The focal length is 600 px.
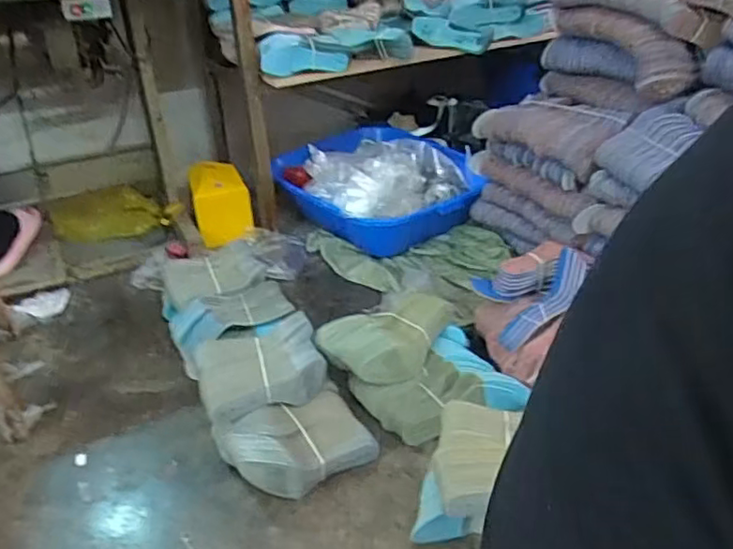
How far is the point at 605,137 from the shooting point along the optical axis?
1.330 metres

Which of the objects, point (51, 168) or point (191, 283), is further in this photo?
point (51, 168)

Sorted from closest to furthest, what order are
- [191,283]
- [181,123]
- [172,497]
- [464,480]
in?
1. [464,480]
2. [172,497]
3. [191,283]
4. [181,123]

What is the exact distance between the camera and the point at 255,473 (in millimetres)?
1029

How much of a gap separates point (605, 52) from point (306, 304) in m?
0.939

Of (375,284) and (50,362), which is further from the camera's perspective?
(375,284)

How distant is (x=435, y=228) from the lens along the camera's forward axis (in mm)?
1681

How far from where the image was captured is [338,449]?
1077mm

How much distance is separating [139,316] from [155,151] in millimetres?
626

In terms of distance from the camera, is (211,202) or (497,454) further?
(211,202)

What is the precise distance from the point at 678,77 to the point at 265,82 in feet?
3.183

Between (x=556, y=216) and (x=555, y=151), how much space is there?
171 mm

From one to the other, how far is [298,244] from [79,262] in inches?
23.91

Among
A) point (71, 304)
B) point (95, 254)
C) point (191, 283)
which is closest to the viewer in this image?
point (191, 283)

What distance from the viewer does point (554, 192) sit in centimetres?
142.4

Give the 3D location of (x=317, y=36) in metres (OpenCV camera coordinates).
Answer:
(-0.131, -0.635, 1.611)

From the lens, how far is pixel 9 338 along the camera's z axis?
1.424 metres

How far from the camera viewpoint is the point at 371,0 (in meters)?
1.841

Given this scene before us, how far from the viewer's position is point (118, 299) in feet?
5.228

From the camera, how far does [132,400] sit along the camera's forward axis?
1.264m

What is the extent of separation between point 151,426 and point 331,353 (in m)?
0.383

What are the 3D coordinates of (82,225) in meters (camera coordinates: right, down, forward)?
(-0.885, -0.154, 1.887)

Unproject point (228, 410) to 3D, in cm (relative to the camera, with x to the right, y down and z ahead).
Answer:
(-24.8, 24.5, 108.6)
